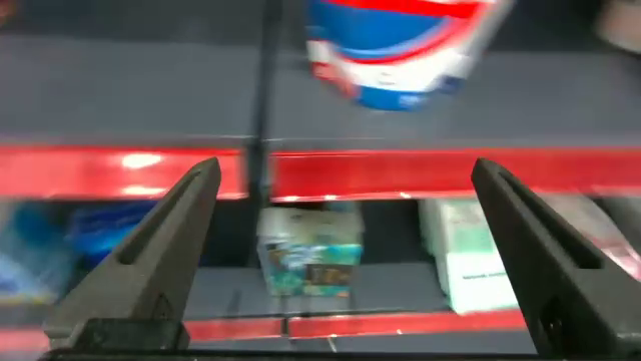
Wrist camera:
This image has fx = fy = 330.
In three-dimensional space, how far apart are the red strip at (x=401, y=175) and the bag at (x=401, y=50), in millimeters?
I get 93 mm.
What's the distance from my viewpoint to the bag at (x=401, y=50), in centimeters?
23 cm from the camera.
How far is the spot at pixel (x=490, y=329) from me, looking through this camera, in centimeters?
60 cm or so.
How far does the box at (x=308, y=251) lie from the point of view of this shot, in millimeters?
About 427 mm from the camera.
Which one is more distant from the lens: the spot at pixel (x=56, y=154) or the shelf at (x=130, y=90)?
Looks like the shelf at (x=130, y=90).
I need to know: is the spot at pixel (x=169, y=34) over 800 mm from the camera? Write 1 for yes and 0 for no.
0
